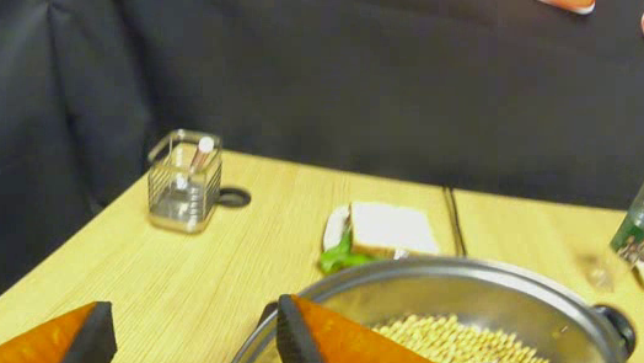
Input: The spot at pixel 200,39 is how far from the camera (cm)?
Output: ~56.2 centimetres
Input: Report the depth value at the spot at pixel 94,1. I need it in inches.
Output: ~20.3 inches
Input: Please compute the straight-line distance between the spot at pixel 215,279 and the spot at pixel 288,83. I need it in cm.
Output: ~36.1 centimetres
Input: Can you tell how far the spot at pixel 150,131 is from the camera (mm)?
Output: ~688 millimetres
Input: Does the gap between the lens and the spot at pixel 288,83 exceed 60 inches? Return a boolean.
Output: false
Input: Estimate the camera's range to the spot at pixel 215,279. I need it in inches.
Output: ~15.6 inches
